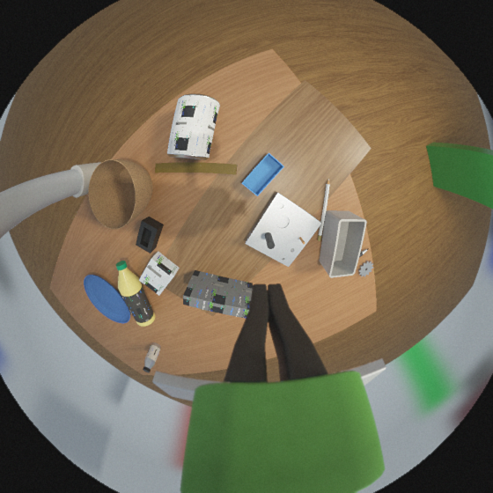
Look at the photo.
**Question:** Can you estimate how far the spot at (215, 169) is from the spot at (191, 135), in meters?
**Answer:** 0.088 m

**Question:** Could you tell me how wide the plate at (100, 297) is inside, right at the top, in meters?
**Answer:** 0.220 m

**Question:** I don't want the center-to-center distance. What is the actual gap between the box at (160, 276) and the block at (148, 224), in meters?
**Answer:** 0.010 m

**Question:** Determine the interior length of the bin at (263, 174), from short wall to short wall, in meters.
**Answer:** 0.071 m

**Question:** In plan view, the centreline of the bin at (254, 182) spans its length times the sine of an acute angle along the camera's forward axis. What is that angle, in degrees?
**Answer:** 50 deg

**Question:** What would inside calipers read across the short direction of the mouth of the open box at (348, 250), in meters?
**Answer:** 0.059 m

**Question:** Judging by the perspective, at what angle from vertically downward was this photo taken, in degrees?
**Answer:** 25 deg

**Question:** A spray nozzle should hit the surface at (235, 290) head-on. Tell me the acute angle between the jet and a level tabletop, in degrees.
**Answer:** 0 deg

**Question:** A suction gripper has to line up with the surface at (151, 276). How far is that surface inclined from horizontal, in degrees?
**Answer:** 0 deg

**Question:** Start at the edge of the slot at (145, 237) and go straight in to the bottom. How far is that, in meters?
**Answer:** 0.016 m

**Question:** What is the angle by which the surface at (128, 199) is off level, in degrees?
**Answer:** 0 deg

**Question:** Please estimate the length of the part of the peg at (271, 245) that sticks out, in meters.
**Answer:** 0.047 m

